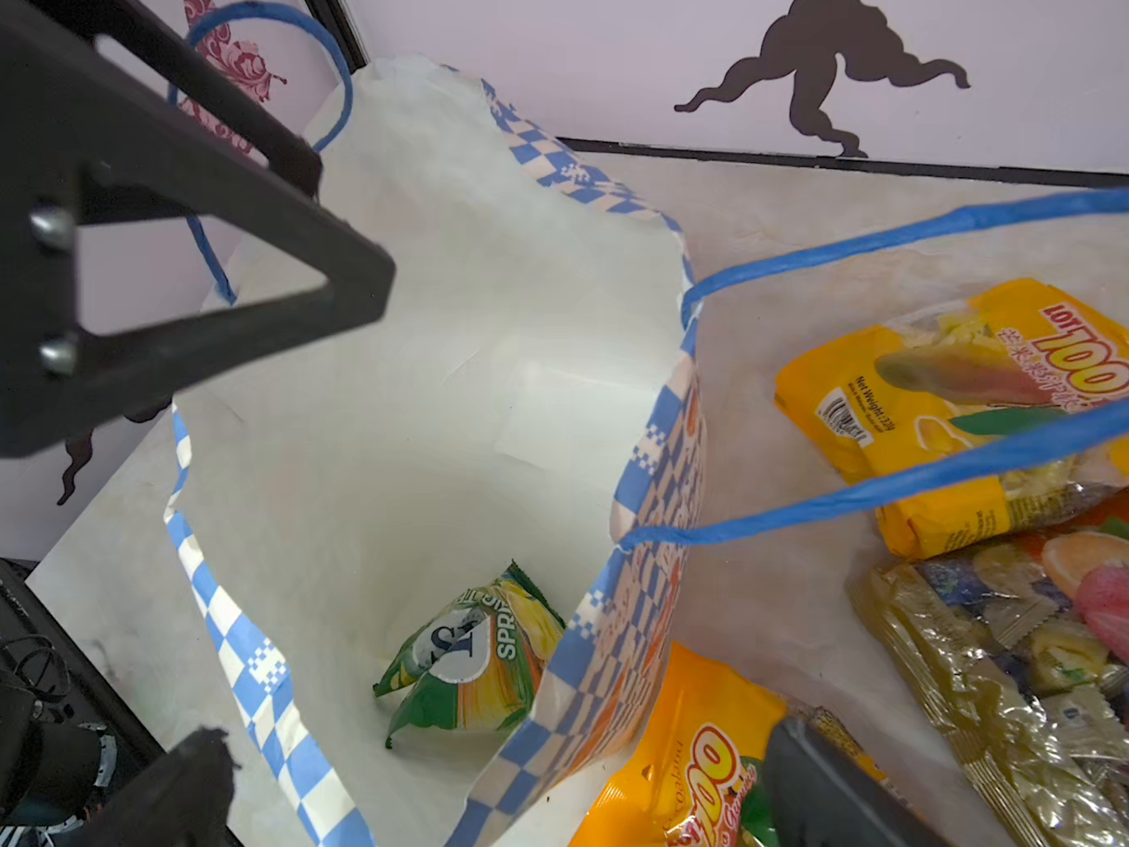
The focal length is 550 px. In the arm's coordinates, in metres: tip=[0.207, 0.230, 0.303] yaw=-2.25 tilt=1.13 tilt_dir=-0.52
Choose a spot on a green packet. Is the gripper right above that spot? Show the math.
Green packet: at (471, 663)
Where the gripper would land: (643, 830)
Error right in the image: about -0.070 m
Error up in the image: about 0.067 m
Image right, in the arm's axes = (cos(yaw), sin(yaw)) = (cos(-2.25), sin(-2.25)) = (-0.628, -0.778)
Image up, in the arm's axes = (-sin(yaw), cos(yaw)) = (0.778, -0.628)
Move = error right * image right + error up * image up = -0.070 * (-0.628, -0.778) + 0.067 * (0.778, -0.628) = (0.096, 0.012) m
Goal = tip + move = (0.207, 0.230) + (0.096, 0.012) = (0.303, 0.242) m
Length of the move = sqrt(0.096^2 + 0.012^2) = 0.097 m
Lined up (within 0.02 m)? 0.097 >= 0.02, so no
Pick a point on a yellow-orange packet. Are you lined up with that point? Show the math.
Yellow-orange packet: at (982, 369)
Where the gripper would land: (643, 830)
Error right in the image: about 0.233 m
Error up in the image: about 0.203 m
Image right, in the arm's axes = (cos(yaw), sin(yaw)) = (cos(-2.25), sin(-2.25)) = (-0.628, -0.778)
Image up, in the arm's axes = (-sin(yaw), cos(yaw)) = (0.778, -0.628)
Move = error right * image right + error up * image up = 0.233 * (-0.628, -0.778) + 0.203 * (0.778, -0.628) = (0.012, -0.309) m
Goal = tip + move = (0.207, 0.230) + (0.012, -0.309) = (0.219, -0.079) m
Length of the move = sqrt(0.012^2 + (-0.309)^2) = 0.309 m
Lined up (within 0.02 m)? 0.309 >= 0.02, so no
